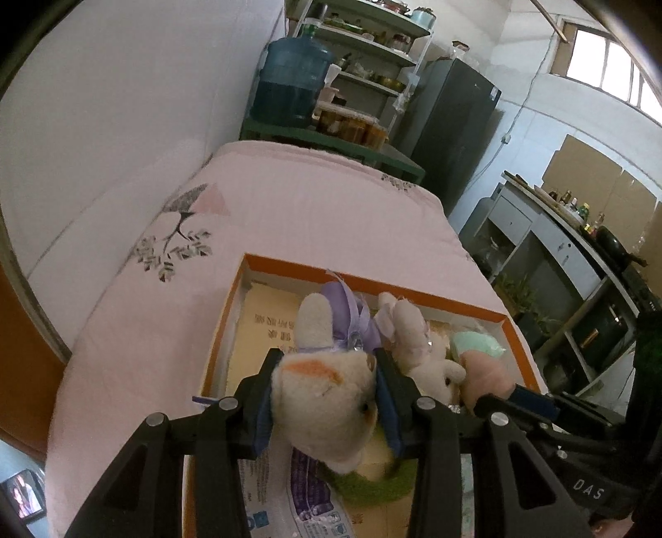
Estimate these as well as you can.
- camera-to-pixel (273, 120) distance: 33.1 inches
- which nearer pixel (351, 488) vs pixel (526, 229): Pixel (351, 488)
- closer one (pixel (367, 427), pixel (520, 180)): Pixel (367, 427)
